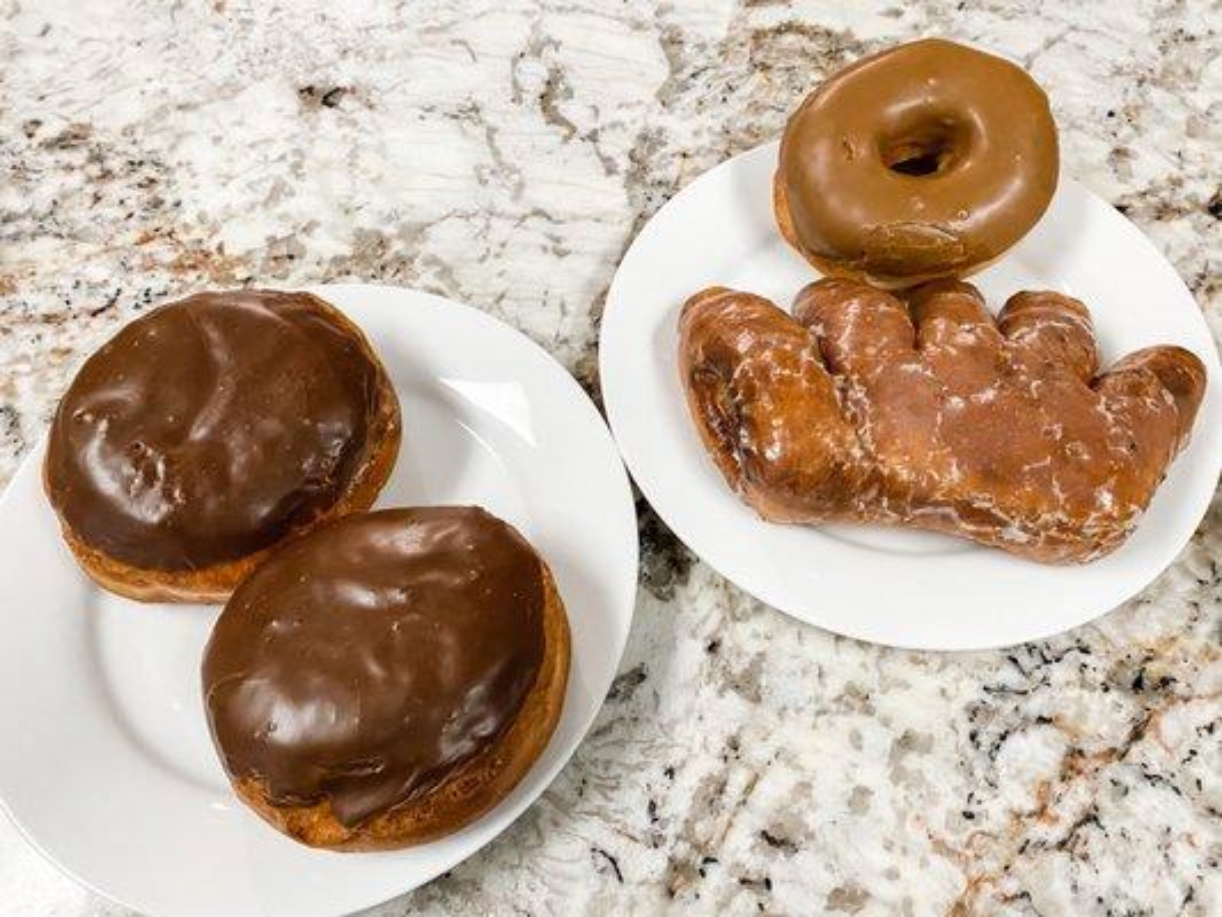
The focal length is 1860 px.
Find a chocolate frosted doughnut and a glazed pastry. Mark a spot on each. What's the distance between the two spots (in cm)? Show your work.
Chocolate frosted doughnut: pixel (388, 677), depth: about 47.6 cm
Glazed pastry: pixel (936, 413), depth: about 52.4 cm
Difference across the image: about 16.4 cm
Depth difference = 52.4 - 47.6 = 4.8 cm
Distance = sqrt(difference across the image^2 + depth difference^2) = sqrt(16.4^2 + 4.8^2) = 17.1 cm
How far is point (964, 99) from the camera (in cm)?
55.7
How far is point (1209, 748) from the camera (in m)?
0.538
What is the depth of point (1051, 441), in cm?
52.2
